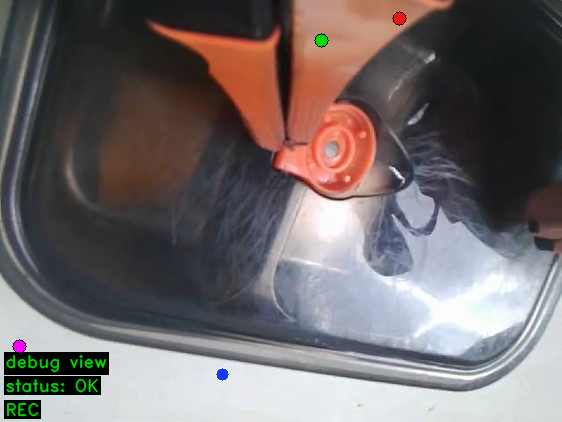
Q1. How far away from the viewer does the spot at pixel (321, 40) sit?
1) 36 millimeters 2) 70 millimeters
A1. 2)

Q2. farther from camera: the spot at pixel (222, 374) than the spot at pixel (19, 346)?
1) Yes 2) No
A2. 1)

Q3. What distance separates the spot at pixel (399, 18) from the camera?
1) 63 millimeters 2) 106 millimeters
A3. 1)

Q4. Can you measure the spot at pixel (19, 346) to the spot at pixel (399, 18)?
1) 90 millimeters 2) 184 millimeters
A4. 2)

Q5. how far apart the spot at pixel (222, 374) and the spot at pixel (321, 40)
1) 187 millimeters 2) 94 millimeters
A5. 1)

